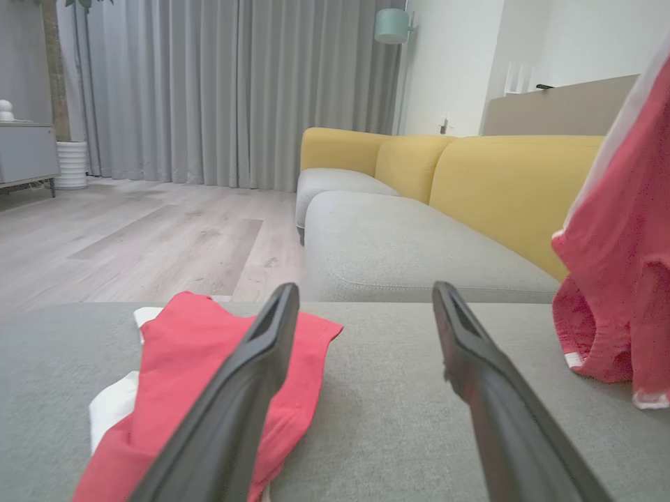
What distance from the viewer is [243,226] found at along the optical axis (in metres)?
2.204

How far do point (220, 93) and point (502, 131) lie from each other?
2.753 meters

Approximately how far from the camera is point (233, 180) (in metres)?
3.639

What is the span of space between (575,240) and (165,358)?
352 millimetres

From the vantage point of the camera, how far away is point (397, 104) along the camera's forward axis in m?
3.479

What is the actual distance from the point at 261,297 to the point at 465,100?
168.3 cm

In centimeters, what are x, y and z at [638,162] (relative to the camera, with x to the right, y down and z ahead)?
(23.9, -7.0, 24.6)

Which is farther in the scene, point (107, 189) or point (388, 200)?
point (107, 189)

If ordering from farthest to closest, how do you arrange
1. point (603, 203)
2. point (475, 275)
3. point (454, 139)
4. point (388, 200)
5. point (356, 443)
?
point (454, 139), point (388, 200), point (475, 275), point (603, 203), point (356, 443)

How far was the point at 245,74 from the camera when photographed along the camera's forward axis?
3373 mm

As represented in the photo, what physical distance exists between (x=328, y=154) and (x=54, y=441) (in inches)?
108.63

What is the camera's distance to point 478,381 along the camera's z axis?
2.72 inches

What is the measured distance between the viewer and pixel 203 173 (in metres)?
3.593

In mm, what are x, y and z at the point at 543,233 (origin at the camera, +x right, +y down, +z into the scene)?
(555, -46, 863)

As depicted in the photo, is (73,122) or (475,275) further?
(73,122)

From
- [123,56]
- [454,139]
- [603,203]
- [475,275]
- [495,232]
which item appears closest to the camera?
[603,203]

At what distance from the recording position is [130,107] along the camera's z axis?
3354 millimetres

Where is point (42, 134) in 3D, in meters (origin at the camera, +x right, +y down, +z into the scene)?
(-1.881, -0.754, 2.308)

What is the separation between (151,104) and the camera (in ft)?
11.036

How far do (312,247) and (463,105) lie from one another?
1.607m

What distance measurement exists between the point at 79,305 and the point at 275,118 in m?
3.385

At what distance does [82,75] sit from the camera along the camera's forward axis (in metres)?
3.233

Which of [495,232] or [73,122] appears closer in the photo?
[495,232]
